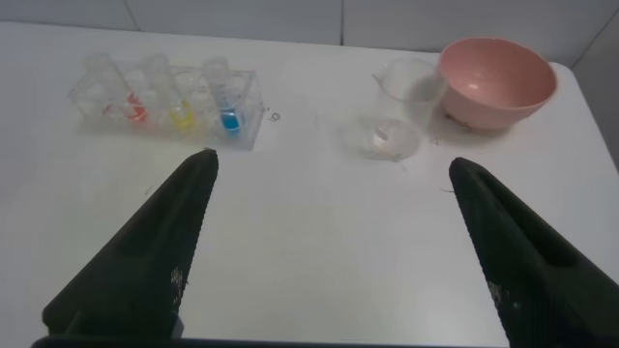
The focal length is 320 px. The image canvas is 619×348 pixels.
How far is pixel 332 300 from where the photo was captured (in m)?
0.329

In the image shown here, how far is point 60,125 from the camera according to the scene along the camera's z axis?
0.495 meters

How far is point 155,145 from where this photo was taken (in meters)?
0.454

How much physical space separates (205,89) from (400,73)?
295 mm

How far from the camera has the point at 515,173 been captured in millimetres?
407

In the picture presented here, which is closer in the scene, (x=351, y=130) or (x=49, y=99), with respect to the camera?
(x=351, y=130)

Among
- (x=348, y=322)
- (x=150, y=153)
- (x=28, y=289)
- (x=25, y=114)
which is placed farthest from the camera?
(x=25, y=114)

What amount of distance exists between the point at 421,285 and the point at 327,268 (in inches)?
4.00

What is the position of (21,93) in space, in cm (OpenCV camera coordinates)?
(-50.0, -14.7, 54.5)

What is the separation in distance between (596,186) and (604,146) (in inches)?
2.95

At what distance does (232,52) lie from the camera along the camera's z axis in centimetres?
57.0

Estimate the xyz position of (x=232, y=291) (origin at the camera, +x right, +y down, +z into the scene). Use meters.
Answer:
(-0.080, 0.123, 0.338)

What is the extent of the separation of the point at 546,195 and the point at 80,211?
59.6 cm

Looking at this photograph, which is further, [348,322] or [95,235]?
[95,235]

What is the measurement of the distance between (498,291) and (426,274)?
0.888 feet

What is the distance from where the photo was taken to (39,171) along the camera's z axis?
448 millimetres

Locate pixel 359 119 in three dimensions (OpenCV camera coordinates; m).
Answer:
(0.078, -0.086, 0.468)

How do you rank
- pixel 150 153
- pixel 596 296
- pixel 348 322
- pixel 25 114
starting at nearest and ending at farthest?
1. pixel 596 296
2. pixel 348 322
3. pixel 150 153
4. pixel 25 114

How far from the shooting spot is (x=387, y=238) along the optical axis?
364 mm

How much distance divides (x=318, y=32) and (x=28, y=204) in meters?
0.510

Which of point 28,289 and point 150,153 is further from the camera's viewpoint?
point 150,153

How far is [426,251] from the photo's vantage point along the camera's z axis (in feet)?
1.161

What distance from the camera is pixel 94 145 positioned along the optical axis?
46.4 cm
